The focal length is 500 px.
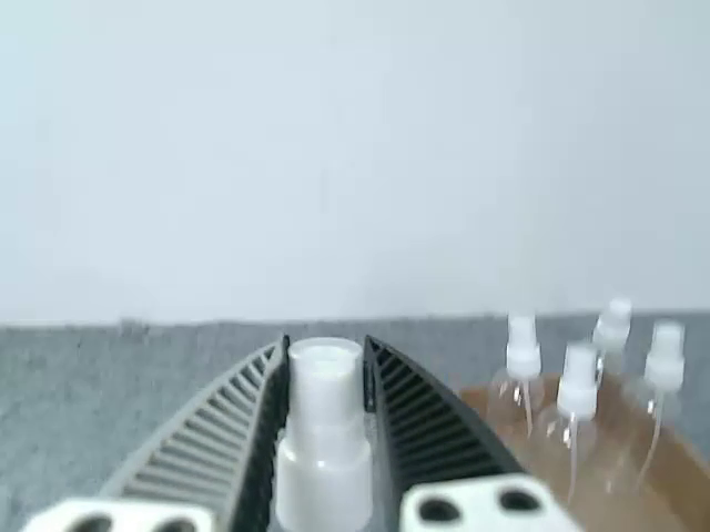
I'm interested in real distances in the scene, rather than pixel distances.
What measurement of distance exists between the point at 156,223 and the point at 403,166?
25.0cm

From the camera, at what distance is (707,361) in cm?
46.2

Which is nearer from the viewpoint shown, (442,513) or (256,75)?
(442,513)

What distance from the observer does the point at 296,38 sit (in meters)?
0.414

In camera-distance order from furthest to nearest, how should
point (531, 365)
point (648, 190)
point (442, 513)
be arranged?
point (648, 190)
point (531, 365)
point (442, 513)

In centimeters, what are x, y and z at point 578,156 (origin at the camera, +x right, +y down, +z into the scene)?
(21.2, -10.6, 47.2)

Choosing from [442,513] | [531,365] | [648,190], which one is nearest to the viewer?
[442,513]

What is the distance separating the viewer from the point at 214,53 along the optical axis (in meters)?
0.418

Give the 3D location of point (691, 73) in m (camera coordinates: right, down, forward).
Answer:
(0.295, -0.171, 0.435)

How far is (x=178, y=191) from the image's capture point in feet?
1.580

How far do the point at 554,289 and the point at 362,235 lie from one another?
21.9 cm

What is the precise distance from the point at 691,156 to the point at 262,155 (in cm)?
40.4

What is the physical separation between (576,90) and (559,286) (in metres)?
0.205

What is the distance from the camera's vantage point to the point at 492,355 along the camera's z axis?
1.578 ft

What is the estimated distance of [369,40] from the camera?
16.39 inches

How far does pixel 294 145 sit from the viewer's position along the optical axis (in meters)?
0.461

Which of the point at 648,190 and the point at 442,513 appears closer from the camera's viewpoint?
the point at 442,513

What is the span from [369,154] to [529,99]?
5.87 inches

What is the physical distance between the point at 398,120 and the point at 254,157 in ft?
0.451

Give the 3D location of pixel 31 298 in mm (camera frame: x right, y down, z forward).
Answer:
(-344, 31, 536)

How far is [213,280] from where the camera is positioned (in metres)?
0.530

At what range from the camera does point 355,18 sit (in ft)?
1.337
